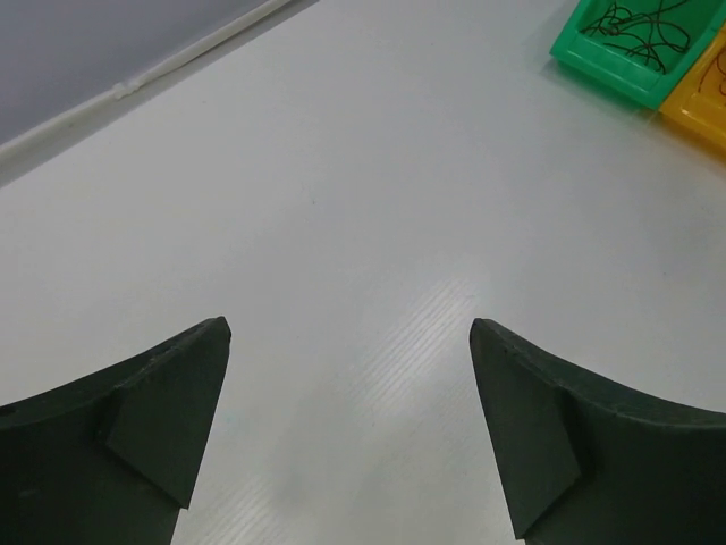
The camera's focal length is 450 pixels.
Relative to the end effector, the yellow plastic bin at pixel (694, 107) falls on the right.
